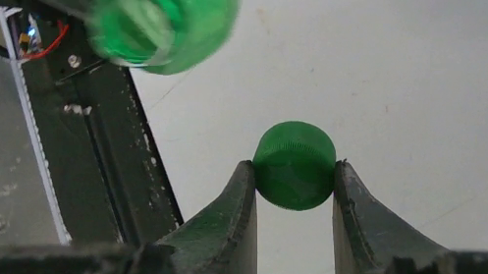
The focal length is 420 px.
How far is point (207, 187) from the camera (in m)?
0.450
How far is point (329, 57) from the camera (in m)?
0.463
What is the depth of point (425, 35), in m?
0.455
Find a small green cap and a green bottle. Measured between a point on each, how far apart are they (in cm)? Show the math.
Small green cap: pixel (295, 159), depth: about 13.3 cm
Green bottle: pixel (165, 12), depth: about 14.8 cm
Offset across the image: about 6.8 cm
Depth offset = 14.8 - 13.3 = 1.5 cm
Total distance = sqrt(offset across the image^2 + depth offset^2) = sqrt(6.8^2 + 1.5^2) = 7.0 cm
